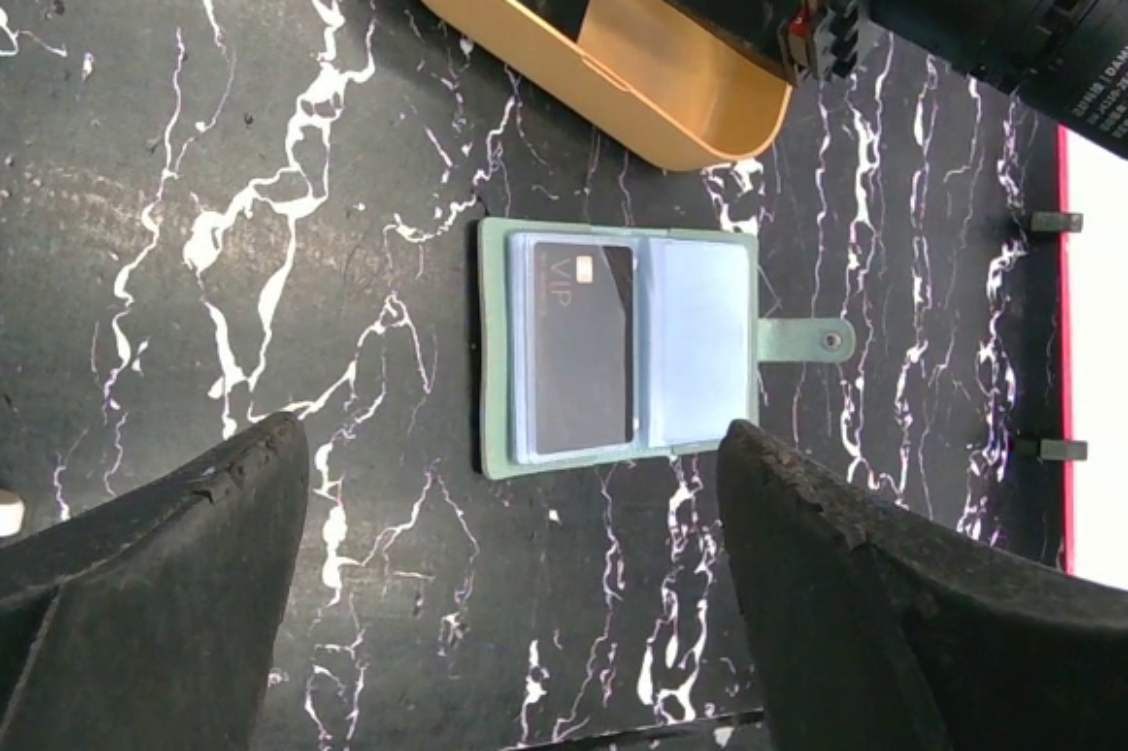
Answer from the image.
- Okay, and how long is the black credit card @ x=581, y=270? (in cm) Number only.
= 8.5
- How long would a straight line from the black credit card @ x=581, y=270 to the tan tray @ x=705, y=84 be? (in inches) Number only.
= 4.8
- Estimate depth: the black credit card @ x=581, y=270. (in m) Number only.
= 0.353
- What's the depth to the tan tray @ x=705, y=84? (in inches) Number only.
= 15.8
